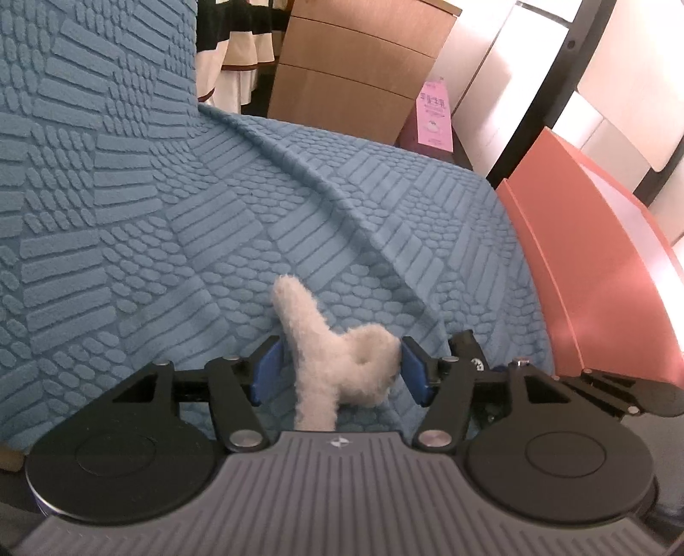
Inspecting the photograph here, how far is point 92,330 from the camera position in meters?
0.143

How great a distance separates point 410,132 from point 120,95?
1.074 m

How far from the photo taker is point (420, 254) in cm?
25.9

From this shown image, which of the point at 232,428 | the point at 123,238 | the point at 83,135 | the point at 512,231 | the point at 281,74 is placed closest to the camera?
the point at 232,428

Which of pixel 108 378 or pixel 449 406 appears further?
pixel 108 378

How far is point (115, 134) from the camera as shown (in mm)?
170

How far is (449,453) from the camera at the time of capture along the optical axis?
0.056 m

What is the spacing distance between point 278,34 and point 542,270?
0.857m

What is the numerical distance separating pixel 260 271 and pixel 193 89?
220 mm

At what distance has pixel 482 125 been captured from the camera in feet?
3.500

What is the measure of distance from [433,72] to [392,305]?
1.286 metres

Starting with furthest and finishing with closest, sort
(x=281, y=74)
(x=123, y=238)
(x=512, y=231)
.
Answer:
(x=281, y=74) → (x=512, y=231) → (x=123, y=238)

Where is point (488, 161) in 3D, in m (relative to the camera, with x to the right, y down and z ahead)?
(0.528, -0.385, 1.014)

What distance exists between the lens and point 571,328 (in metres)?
0.225

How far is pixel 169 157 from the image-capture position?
0.236 meters

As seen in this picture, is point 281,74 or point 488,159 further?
point 488,159

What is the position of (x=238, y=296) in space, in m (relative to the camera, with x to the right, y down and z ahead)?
(-0.066, 0.018, 0.197)

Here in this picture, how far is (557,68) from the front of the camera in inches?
10.11

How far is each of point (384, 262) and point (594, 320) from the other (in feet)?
0.621

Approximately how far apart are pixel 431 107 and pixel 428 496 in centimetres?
126.3

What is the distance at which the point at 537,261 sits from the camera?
0.283 meters

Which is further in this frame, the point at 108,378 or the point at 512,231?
the point at 512,231

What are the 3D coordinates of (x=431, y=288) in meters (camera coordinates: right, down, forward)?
(0.070, 0.015, 0.242)
